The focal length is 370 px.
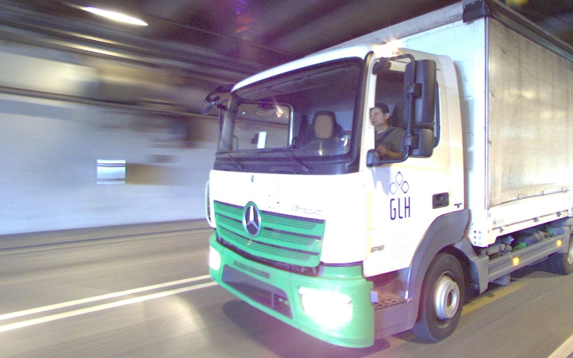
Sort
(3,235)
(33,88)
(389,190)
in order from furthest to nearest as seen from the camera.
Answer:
1. (33,88)
2. (3,235)
3. (389,190)

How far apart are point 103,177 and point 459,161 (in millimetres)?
8091

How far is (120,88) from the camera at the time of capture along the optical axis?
8276 mm

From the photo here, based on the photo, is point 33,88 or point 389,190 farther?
point 33,88

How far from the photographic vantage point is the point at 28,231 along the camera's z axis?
7932 millimetres

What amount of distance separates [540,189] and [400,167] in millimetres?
2433

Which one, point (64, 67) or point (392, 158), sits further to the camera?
point (64, 67)

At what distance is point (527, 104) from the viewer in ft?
12.9

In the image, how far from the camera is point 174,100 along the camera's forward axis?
30.2ft

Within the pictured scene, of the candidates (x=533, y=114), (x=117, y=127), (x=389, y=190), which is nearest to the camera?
(x=389, y=190)

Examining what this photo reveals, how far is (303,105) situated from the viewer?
4947 mm

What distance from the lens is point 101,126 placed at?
29.0ft

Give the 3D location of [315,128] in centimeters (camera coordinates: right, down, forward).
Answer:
(38, -65, 491)

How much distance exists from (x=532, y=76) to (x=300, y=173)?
9.36ft

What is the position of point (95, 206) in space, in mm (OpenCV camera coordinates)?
(-4502, 621, 8759)

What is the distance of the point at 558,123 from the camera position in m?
4.52

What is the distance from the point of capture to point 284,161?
11.2 feet

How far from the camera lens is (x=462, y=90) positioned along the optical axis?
3672 mm

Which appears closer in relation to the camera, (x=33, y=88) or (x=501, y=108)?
(x=501, y=108)

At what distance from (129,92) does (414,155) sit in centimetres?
748

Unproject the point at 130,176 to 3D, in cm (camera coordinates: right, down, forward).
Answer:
(-389, -7, 923)

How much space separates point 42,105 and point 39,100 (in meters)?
0.10

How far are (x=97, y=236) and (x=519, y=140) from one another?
7258 millimetres
